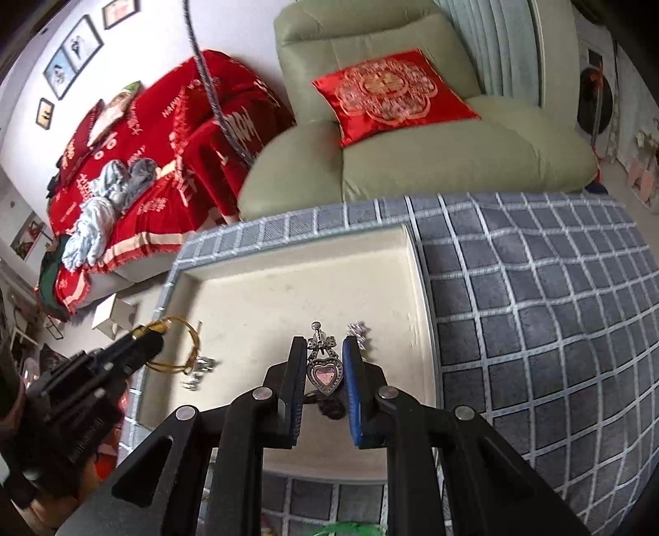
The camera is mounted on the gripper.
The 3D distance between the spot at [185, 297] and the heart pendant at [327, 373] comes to 10.4 inches.
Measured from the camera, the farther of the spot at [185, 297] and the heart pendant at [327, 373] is the spot at [185, 297].
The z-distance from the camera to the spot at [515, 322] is 6.7 inches.
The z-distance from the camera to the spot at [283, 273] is 11.1 inches.
